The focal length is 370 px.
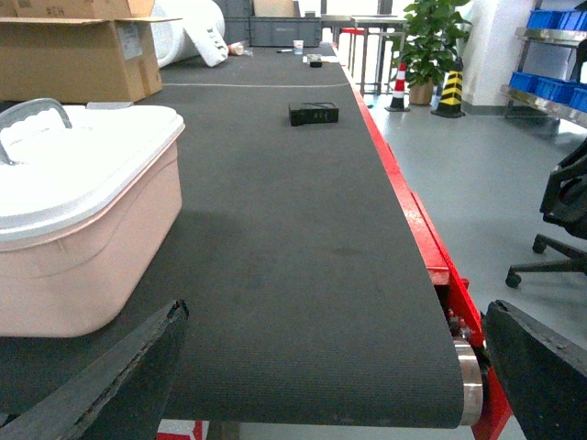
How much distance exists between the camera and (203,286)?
1.422ft

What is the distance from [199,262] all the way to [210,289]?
0.06m

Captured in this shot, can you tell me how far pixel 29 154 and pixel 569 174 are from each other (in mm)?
1675

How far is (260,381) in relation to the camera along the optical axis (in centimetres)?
34.4

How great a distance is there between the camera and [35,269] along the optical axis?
290 mm

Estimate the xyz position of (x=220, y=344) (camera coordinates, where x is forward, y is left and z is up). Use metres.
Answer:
(0.367, 0.079, -0.116)

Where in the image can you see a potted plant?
[431,37]

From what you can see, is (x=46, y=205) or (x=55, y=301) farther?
(x=55, y=301)

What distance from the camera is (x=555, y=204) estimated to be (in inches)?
57.60

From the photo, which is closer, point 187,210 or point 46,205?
point 46,205

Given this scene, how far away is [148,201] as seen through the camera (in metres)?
0.42

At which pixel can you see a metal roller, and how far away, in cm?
[467, 380], 34.5 cm

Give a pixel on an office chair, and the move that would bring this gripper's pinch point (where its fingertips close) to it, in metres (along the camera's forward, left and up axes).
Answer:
(559, 210), offset (1.331, -1.013, 0.092)

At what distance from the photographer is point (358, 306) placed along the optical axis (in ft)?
1.33

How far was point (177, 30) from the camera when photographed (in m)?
1.78

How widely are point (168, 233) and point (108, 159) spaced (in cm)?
19.8

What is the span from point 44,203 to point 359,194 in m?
0.47

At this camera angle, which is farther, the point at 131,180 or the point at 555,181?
the point at 555,181

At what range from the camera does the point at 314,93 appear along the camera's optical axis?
1373 mm

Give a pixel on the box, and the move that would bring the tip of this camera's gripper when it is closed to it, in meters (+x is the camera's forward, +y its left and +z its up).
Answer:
(83,258), offset (0.211, 0.193, -0.003)

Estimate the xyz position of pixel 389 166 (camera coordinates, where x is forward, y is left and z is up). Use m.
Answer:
(0.761, -0.186, 0.128)
